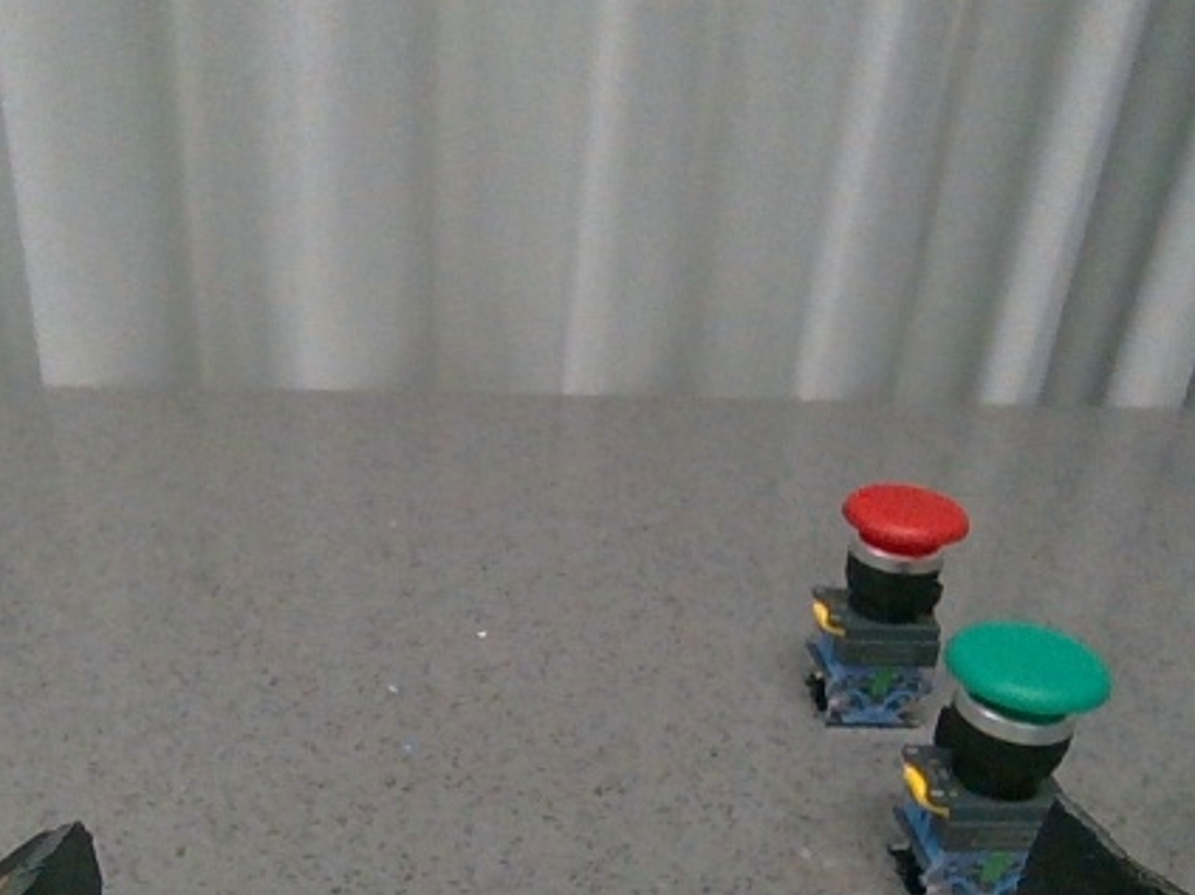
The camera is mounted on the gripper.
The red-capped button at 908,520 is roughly 0.036 meters across.
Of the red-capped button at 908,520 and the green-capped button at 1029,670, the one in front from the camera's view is the green-capped button.
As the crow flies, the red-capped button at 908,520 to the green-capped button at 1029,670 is 0.088 meters.
